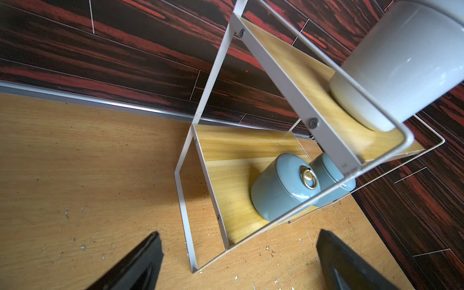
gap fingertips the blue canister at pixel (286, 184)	12 cm.
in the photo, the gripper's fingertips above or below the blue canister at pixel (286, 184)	Below.
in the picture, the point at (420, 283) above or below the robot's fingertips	Below.
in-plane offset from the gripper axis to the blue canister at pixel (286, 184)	Right: 6 cm and down: 4 cm.
